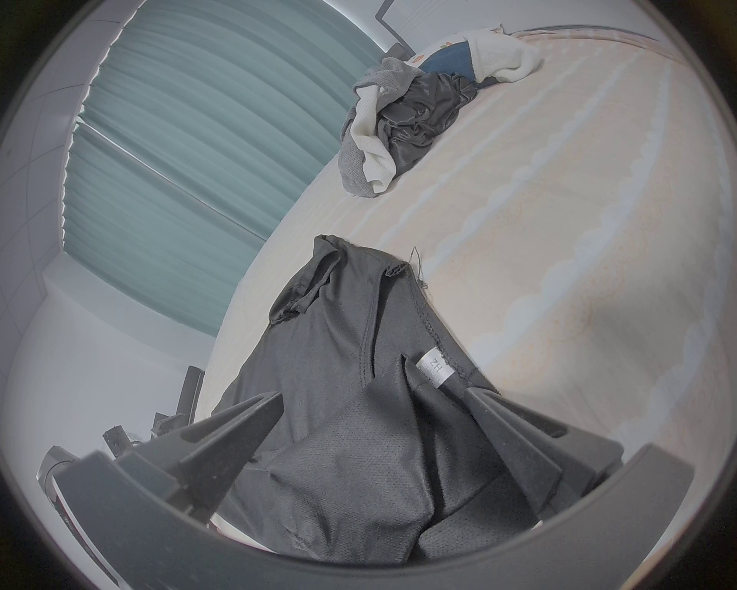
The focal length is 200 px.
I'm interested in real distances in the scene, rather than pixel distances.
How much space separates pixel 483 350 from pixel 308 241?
1.339 feet

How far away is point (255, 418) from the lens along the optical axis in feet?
0.21

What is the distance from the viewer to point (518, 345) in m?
0.08

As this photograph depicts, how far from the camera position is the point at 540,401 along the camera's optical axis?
6.4 centimetres

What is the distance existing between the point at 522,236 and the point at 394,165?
209 millimetres

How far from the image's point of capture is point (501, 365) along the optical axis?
0.279 feet

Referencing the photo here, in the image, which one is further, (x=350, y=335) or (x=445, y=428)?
(x=350, y=335)

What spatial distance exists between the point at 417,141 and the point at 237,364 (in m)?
0.58

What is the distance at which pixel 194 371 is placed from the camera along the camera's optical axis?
173.5 cm

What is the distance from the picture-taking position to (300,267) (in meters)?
0.38

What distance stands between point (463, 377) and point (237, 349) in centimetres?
58.2

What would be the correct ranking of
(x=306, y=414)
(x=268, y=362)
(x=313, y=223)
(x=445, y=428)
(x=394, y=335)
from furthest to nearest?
(x=313, y=223), (x=268, y=362), (x=306, y=414), (x=394, y=335), (x=445, y=428)

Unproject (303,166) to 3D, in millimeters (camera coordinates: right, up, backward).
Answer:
(-474, 944, -1277)

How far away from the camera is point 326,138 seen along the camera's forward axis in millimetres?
1188

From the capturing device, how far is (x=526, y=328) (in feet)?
0.27

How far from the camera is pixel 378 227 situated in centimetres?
23.3

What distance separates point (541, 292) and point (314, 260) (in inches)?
8.58

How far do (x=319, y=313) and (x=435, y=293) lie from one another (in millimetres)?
138

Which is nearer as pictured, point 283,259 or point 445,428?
point 445,428

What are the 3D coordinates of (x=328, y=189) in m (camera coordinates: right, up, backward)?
(-0.119, 0.320, -0.558)

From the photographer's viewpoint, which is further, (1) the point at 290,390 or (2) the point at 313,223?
(2) the point at 313,223

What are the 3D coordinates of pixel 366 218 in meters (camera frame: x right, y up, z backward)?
(-0.002, 0.106, -0.267)

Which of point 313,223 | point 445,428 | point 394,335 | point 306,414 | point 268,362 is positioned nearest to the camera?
point 445,428
